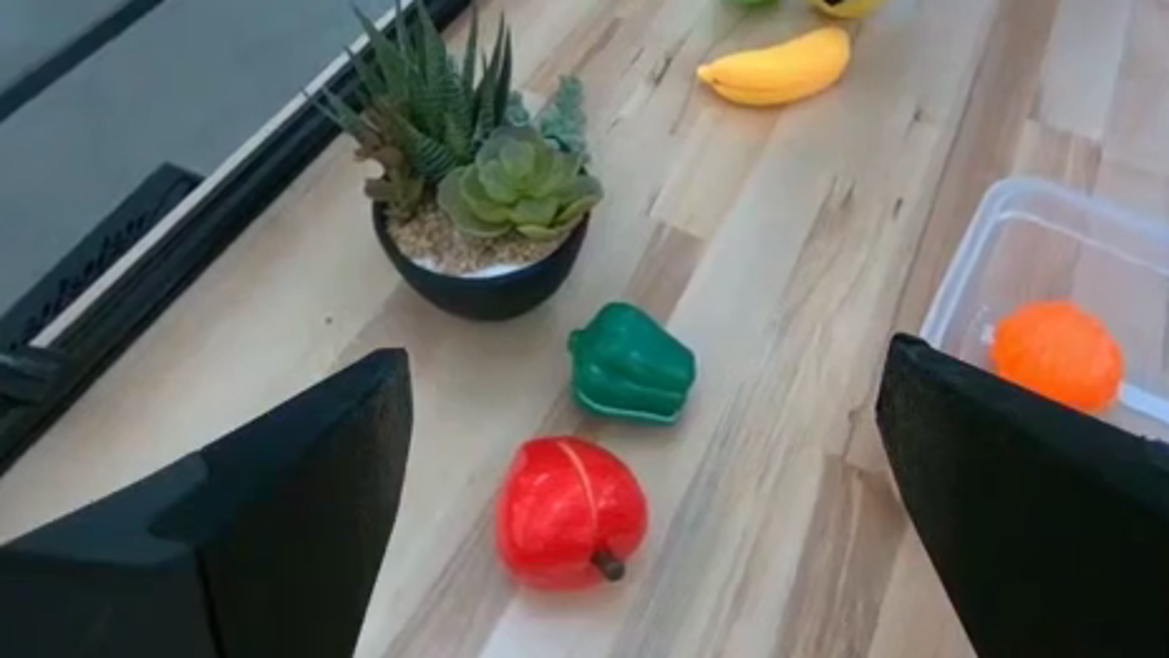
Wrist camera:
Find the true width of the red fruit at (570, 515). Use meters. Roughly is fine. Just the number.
0.06
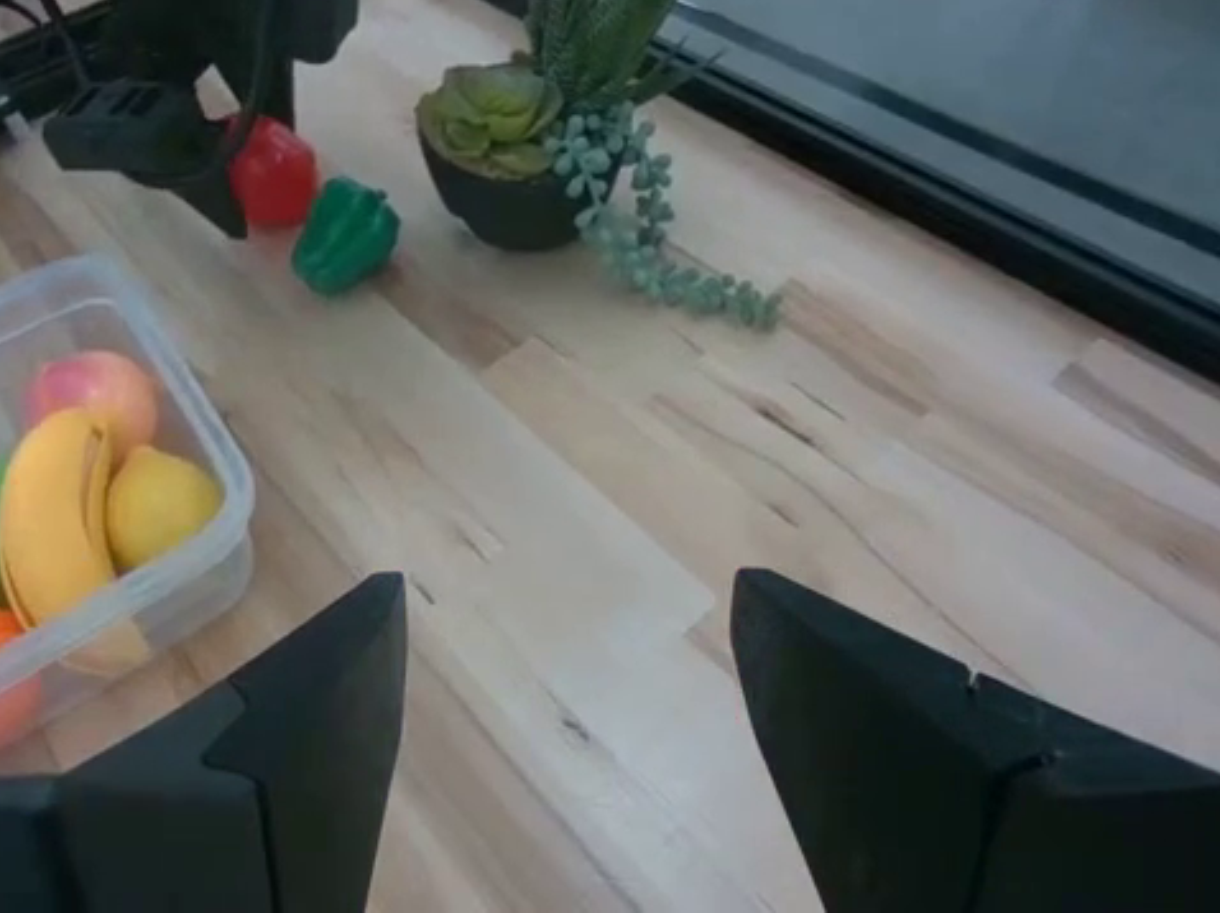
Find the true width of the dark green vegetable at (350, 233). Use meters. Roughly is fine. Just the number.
0.04
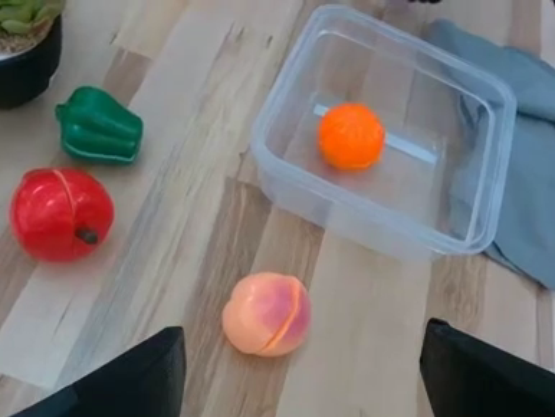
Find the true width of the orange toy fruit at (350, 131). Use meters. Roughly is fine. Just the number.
0.05
